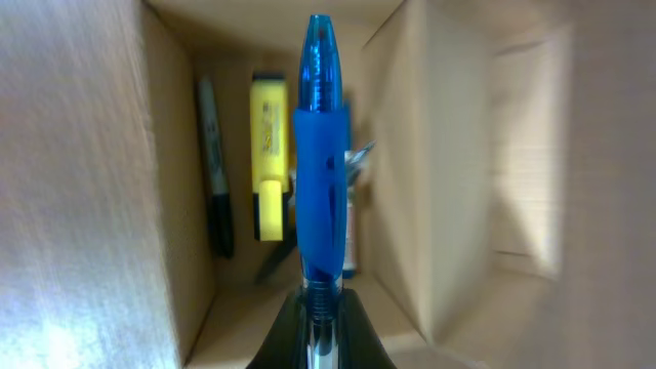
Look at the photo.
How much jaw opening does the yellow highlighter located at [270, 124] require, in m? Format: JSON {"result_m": 0.025}
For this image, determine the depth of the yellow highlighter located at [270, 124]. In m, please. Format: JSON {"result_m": 0.231}
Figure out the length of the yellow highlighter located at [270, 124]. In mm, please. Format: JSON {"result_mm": 118}
